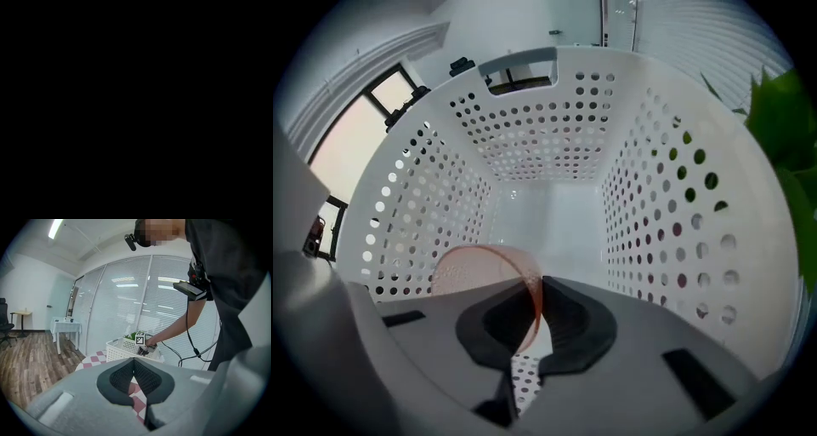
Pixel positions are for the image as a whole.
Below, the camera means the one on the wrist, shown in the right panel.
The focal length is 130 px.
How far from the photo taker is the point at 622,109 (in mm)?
104

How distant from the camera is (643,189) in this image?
10.0 centimetres

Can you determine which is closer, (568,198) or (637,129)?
(637,129)

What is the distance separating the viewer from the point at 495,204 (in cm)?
26.8

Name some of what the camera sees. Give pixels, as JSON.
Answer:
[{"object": "cup", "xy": [477, 267]}]

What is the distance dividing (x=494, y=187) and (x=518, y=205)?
0.218 ft

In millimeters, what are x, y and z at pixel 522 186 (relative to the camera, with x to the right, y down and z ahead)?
(-42, -60, 268)

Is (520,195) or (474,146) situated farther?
(520,195)

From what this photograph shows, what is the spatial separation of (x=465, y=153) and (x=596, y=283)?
0.303m

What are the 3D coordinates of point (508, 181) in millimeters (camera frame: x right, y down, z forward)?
(-73, -69, 262)

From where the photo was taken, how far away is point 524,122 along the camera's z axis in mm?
143

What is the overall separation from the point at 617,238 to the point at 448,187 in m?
0.241

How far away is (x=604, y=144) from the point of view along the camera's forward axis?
0.513 feet

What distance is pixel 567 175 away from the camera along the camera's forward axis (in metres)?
0.227

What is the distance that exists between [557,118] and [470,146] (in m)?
0.140

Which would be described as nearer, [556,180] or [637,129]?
[637,129]

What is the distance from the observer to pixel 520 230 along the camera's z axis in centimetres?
24.3

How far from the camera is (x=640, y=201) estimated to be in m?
0.104
